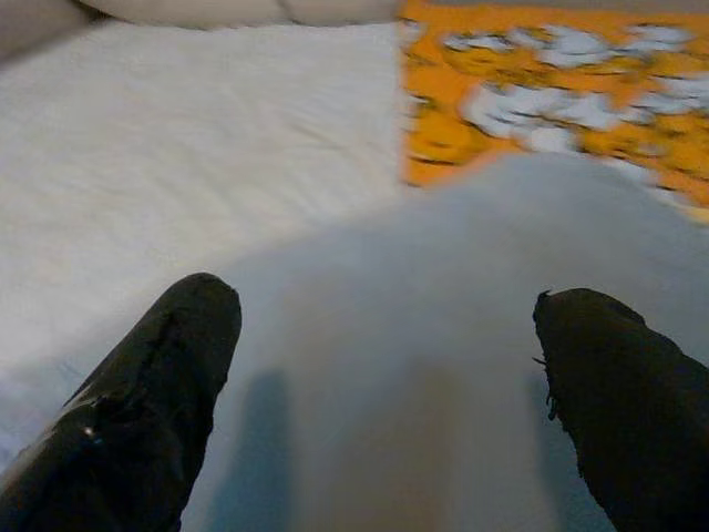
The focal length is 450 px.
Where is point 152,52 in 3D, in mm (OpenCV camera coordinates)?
(-368, -383, 811)

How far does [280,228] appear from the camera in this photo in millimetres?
418

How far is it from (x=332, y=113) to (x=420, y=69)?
0.189 meters

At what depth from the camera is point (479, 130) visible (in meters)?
0.524

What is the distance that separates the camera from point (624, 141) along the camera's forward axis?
0.492 m

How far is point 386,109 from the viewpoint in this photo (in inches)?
23.66

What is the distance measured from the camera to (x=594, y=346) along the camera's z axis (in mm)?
81

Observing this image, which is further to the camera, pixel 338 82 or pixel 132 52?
pixel 132 52

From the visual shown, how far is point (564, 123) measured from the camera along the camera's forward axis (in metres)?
0.526

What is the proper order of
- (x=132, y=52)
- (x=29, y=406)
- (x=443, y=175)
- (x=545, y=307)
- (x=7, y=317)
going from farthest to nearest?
(x=132, y=52), (x=443, y=175), (x=7, y=317), (x=29, y=406), (x=545, y=307)

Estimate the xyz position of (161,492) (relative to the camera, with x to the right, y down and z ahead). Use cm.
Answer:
(-2.8, 3.3, 6.5)

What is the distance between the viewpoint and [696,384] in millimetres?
66

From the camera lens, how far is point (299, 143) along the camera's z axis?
543 mm

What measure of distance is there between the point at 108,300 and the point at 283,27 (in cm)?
73.8

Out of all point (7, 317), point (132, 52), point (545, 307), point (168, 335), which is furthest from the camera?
point (132, 52)

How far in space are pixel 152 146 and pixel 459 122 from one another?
1.236 ft

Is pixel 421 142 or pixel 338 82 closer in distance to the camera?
pixel 421 142

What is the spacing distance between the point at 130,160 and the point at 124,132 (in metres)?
0.079

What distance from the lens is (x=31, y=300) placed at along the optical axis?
36.1 cm

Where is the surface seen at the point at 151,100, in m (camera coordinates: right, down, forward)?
(-0.296, -0.237, 0.651)

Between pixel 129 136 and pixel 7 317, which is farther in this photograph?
pixel 129 136

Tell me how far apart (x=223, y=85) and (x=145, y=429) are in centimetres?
71.0

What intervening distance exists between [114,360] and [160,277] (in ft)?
1.090
